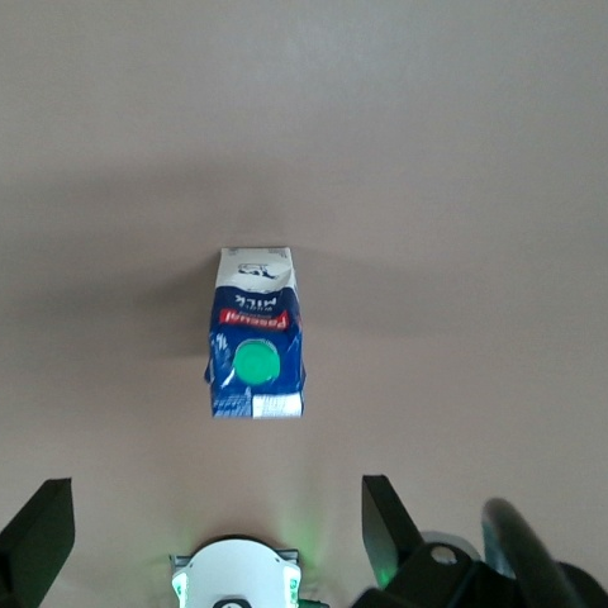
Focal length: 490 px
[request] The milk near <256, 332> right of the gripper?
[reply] Yes
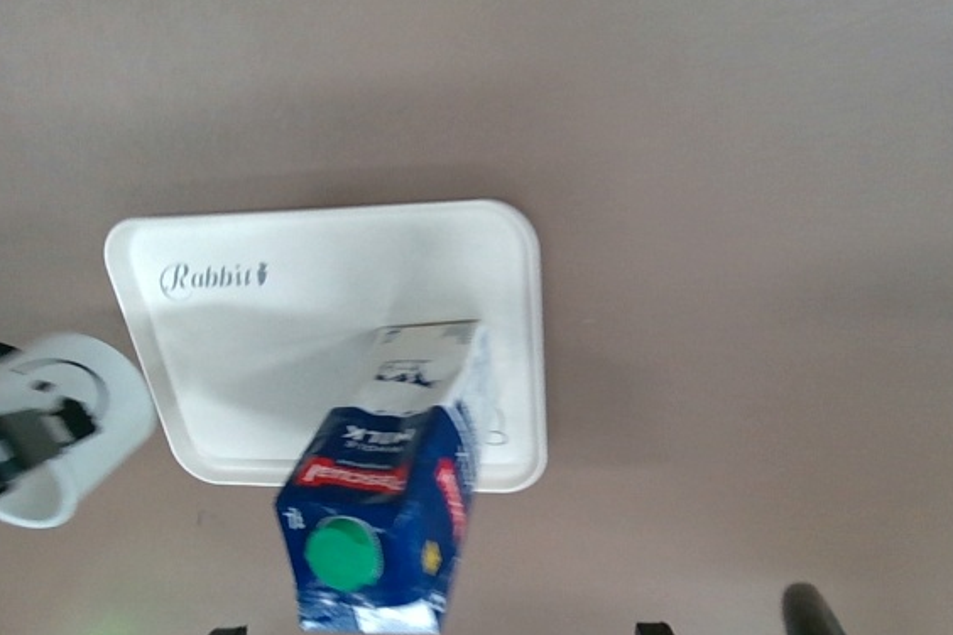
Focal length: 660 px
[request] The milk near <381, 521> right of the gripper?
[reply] No
